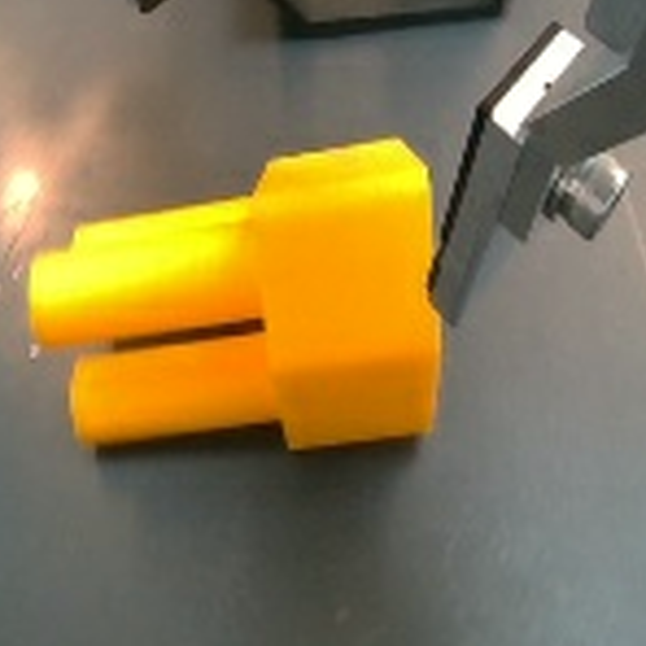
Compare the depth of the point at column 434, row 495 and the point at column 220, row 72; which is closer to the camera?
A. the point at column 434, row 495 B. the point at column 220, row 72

A.

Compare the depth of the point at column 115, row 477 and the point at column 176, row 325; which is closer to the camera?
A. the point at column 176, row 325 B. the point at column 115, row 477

A.

